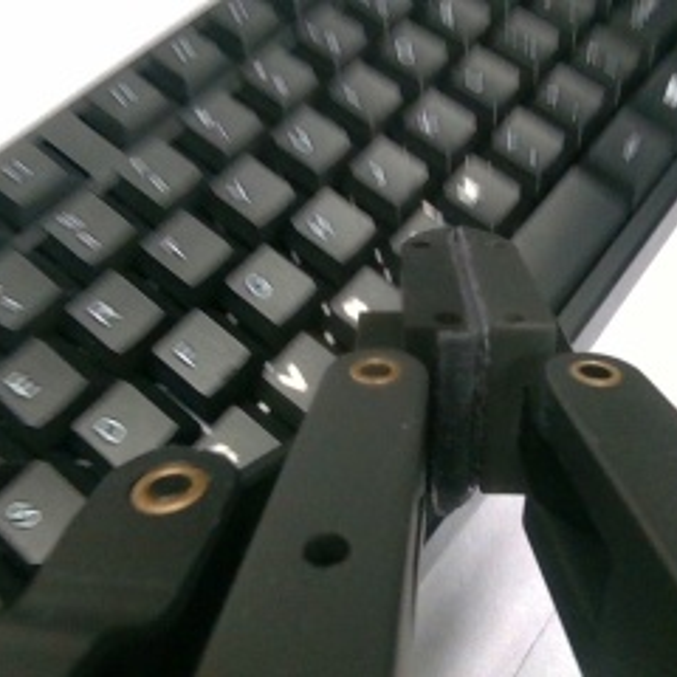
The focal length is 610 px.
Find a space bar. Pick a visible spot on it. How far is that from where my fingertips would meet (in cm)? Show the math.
Where the fingertips would meet: at (436, 311), depth: about 10.8 cm
Space bar: at (568, 232), depth: about 13.5 cm
Forward = object depth - fingertip depth = 13.5 - 10.8 = 2.7 cm
Right of the fingertips: about 3.0 cm
Down from the fingertips: about -1.9 cm
Total distance = sqrt(forward^2 + right^2 + down^2) = sqrt(2.7^2 + 3.0^2 + (-1.9)^2) = 4.5 cm
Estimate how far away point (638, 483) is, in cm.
6.1
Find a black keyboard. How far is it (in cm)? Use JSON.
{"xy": [108, 303], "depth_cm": 11.9}
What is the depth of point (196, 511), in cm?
6.0
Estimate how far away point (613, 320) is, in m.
0.147
